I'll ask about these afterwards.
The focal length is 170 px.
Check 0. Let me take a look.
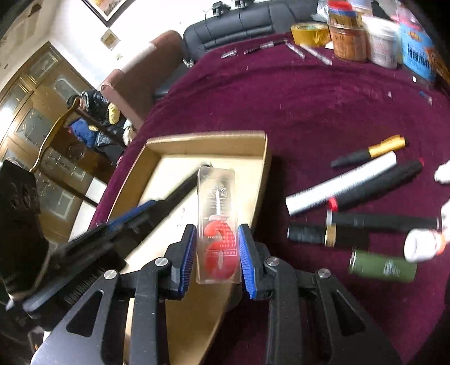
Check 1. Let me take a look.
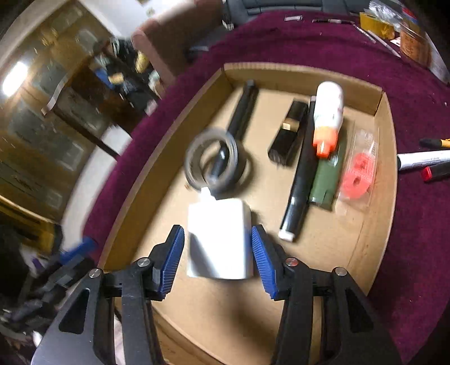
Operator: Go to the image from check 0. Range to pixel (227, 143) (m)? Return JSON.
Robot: {"estimate_m": 0.191}
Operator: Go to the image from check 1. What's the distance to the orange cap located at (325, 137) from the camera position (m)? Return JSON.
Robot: {"estimate_m": 0.104}
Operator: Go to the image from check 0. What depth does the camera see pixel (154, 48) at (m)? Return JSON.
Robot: {"estimate_m": 1.048}
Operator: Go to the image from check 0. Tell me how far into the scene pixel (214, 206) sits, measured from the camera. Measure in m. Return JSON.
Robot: {"estimate_m": 0.125}
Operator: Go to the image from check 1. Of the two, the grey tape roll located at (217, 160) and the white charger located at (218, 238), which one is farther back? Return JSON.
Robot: {"estimate": "grey tape roll"}
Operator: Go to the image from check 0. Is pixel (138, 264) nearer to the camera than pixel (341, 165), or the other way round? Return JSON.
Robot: {"estimate": "pixel (341, 165)"}
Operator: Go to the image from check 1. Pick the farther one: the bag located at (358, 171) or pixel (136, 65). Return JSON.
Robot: {"estimate": "pixel (136, 65)"}
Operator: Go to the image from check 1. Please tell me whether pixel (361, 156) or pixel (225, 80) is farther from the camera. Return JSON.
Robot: {"estimate": "pixel (225, 80)"}
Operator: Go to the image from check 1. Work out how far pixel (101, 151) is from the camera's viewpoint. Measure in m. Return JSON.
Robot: {"estimate_m": 2.074}
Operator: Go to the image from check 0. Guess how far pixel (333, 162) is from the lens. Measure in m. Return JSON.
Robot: {"estimate_m": 0.144}
